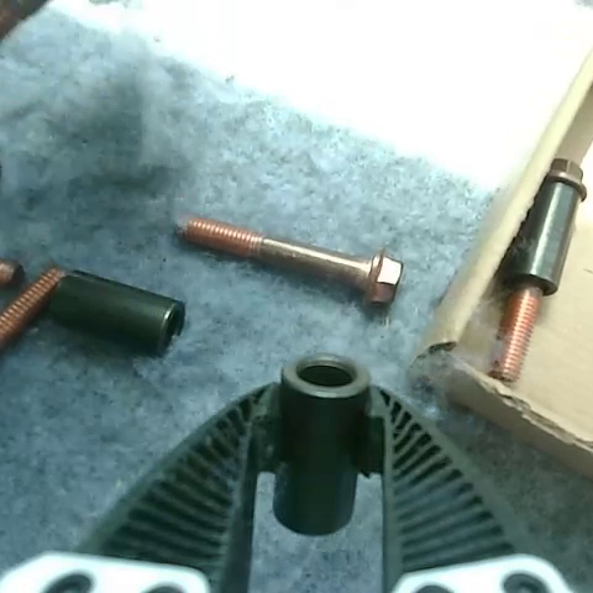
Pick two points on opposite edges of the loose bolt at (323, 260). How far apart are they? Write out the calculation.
Physical size ≈ 7.0 cm
Edges: (191, 217), (396, 285)
Size in pixels = √((396 − 191)² + (285 − 217)²) = 216 px
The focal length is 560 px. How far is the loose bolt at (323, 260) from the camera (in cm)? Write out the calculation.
Distance = focal length × physical size ÷ size in pixels = 560 × 7.0 ÷ 216 = 18.1 cm
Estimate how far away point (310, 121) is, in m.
0.201
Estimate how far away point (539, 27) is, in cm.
22.1
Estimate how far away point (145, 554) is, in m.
0.078
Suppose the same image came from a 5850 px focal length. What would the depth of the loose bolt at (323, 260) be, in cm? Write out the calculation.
Distance = focal length × physical size ÷ size in pixels = 5850 × 7.0 ÷ 216 = 189.6 cm
